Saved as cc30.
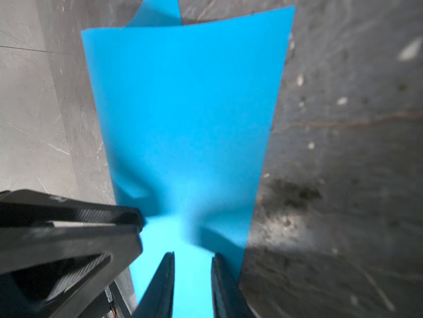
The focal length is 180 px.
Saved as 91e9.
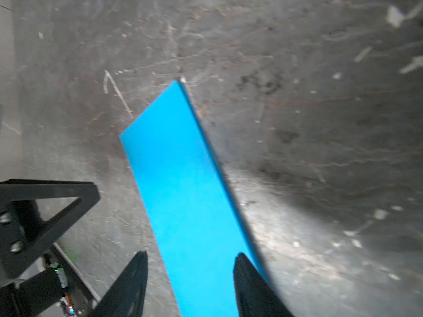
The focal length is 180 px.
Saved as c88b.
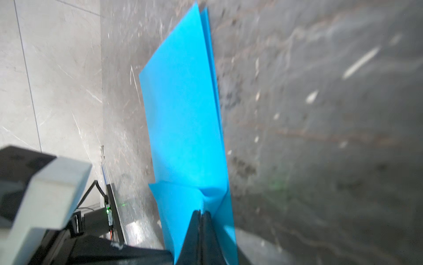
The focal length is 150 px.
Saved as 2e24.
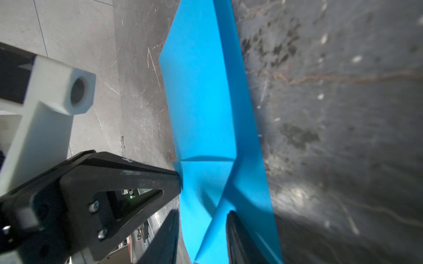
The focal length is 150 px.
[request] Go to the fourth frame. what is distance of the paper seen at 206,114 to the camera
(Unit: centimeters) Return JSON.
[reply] {"value_cm": 9.8}
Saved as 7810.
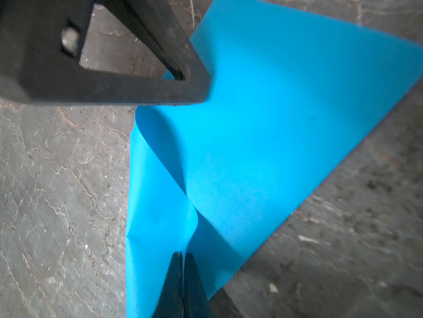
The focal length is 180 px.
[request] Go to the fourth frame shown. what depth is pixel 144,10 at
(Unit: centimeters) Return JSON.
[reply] {"value_cm": 19.6}
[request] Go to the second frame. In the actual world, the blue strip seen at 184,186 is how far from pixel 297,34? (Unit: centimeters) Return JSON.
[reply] {"value_cm": 13.2}
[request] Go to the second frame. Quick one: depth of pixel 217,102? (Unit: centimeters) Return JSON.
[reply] {"value_cm": 14.4}
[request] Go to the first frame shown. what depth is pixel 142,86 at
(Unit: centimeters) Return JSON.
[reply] {"value_cm": 8.3}
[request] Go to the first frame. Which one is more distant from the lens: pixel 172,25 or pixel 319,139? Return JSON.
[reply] {"value": "pixel 172,25"}
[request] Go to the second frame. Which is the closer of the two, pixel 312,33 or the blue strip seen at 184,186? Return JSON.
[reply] {"value": "pixel 312,33"}
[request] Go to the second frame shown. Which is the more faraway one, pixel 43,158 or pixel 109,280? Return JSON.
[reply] {"value": "pixel 43,158"}
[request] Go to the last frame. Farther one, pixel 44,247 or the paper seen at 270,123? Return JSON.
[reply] {"value": "pixel 44,247"}
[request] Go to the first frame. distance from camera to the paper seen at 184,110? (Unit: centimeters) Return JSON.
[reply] {"value_cm": 7.7}
